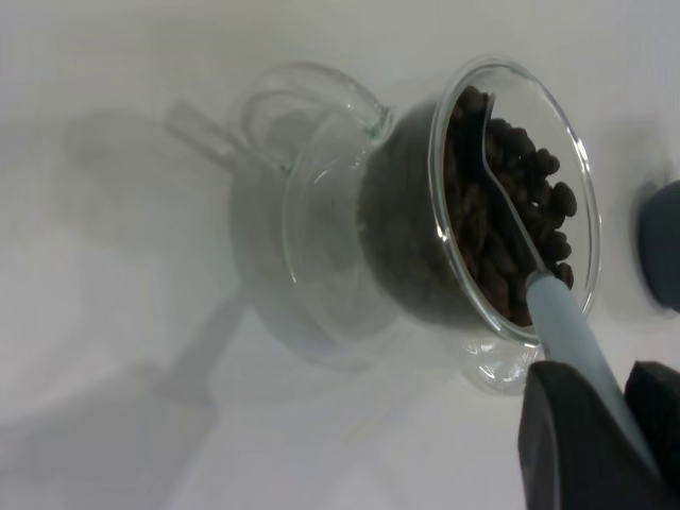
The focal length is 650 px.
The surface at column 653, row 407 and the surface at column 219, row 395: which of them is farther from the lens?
surface at column 219, row 395
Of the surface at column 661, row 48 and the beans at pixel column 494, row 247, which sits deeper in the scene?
surface at column 661, row 48
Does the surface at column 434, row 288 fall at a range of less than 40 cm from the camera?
Yes
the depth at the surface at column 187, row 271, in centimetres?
21.5
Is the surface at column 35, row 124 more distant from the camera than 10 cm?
Yes
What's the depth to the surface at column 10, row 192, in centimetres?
18.2
